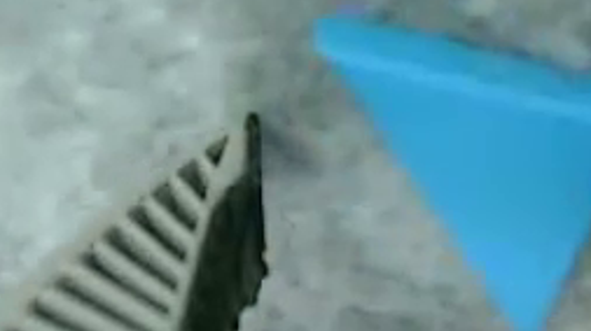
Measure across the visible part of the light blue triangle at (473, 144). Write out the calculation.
Actual span: about 2.2 cm
Edge pixels: (417, 184), (575, 73)
Span in the image = sqrt((575 - 417)^2 + (184 - 73)^2) = 193 px
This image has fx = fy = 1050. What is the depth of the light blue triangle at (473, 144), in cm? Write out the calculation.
Depth = focal length * actual span / span in the image = 1050 * 2.2 / 193 = 12.0 cm
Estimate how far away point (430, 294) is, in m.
0.130
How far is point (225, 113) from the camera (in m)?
0.115
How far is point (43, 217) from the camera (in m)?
0.122
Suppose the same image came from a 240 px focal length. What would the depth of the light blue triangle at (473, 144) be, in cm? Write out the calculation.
Depth = focal length * actual span / span in the image = 240 * 2.2 / 193 = 2.7 cm
